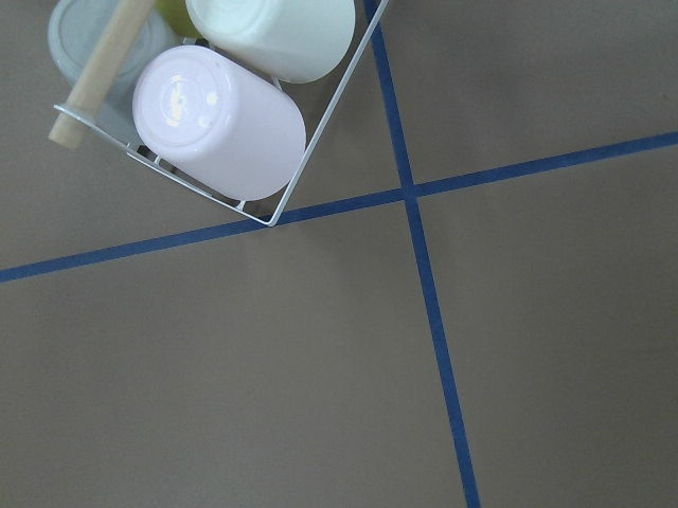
- Estimate the real-world distance between the spot at (238, 369) and the spot at (449, 179). In cm, please. Answer in a sentence.
- My estimate is 22.4 cm.
- What is the true 3D distance from the spot at (11, 29) to the spot at (423, 489) in cm? Tell me briefly.
- Straight line: 51.3 cm.
- Between the spot at (107, 55) and the spot at (170, 95), what's the distance in cm? Tell me briefly.
- About 3.2 cm, straight-line.
- Which is more close to camera, the spot at (170, 95) or the spot at (423, 489)? Answer in a sentence.
- That's the spot at (170, 95).
- Distance of the spot at (449, 179) from the lens in cm? Answer in a sentence.
- That's 38.5 cm.
